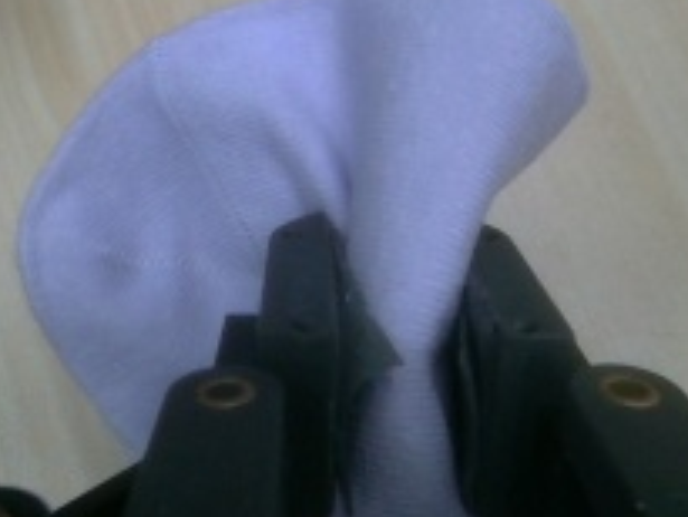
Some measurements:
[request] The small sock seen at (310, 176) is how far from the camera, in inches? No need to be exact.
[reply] 4 in.
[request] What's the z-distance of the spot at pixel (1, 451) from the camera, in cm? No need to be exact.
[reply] 17 cm.
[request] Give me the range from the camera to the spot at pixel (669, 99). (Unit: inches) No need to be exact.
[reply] 7 in.
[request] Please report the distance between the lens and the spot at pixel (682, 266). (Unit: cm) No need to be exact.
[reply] 18 cm.
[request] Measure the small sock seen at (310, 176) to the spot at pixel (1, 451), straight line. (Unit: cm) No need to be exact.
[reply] 12 cm.
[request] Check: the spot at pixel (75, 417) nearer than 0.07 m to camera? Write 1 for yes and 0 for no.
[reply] 0
